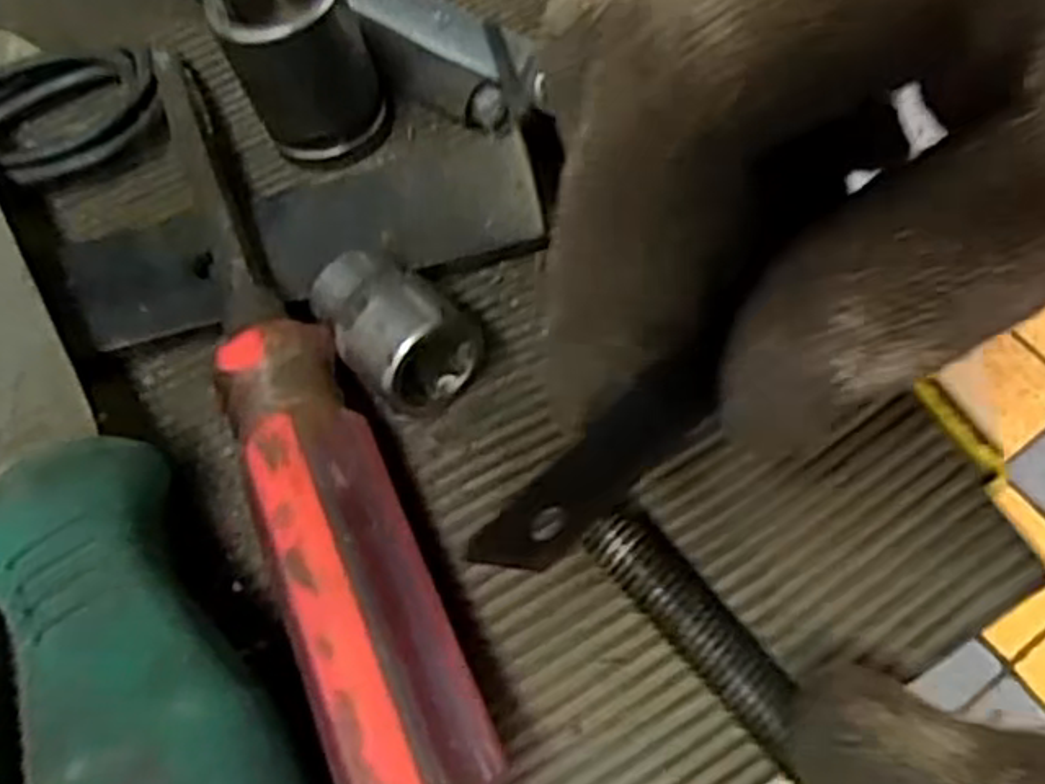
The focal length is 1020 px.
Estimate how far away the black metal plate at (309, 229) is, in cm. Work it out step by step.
Edge pixels: (69, 293), (538, 180)
True span ≈ 9.4 cm
Span in the image = √((538 − 69)² + (293 − 180)²) = 482 px
Distance = focal length × true span / span in the image = 1020 × 9.4 / 482 = 19.9 cm
